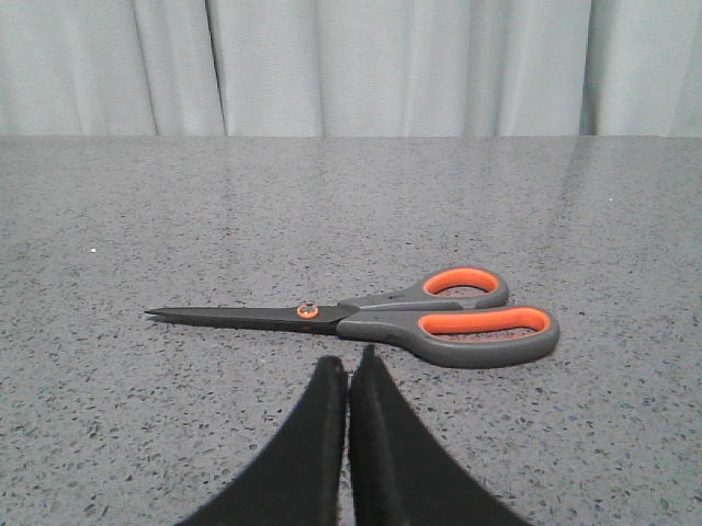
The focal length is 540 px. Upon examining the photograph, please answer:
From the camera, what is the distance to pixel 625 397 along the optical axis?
0.228 meters

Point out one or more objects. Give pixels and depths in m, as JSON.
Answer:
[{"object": "scissors", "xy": [374, 318], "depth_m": 0.258}]

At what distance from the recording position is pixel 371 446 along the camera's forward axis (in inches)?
3.23

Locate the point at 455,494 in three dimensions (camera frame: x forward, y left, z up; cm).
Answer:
(6.8, -1.3, -3.1)

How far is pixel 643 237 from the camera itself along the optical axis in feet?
1.226

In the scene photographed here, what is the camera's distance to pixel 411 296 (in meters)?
0.277

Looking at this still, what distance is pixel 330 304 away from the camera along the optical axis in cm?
28.9

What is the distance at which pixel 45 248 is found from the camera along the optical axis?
0.343 meters

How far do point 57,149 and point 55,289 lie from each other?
0.287 metres

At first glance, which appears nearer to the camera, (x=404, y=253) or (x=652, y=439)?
(x=652, y=439)

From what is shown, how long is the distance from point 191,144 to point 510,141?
1.110 feet

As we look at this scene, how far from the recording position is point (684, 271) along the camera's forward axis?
33.0cm

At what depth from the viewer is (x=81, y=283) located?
0.999 ft

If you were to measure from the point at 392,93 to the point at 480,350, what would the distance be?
1.311ft

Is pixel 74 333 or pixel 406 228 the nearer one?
pixel 74 333

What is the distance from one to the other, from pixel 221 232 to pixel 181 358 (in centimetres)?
13.6

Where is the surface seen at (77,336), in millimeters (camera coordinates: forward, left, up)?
(259, 130, -45)

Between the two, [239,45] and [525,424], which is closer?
[525,424]
